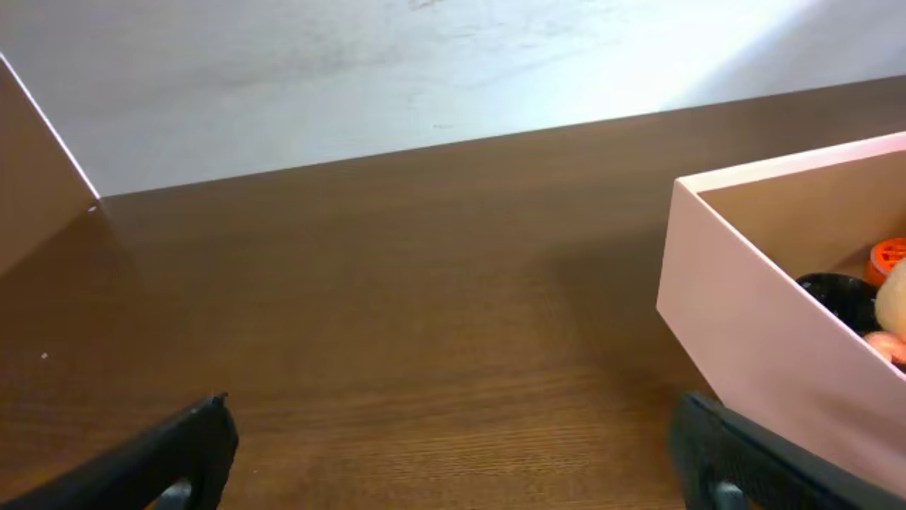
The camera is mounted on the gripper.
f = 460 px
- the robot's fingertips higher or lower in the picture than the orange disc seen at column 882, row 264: lower
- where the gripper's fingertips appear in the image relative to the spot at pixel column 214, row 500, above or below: above
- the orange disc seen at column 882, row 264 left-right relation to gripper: right
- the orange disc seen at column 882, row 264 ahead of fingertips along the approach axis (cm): 19.0
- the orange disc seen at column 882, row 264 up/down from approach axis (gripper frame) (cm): down 6.1
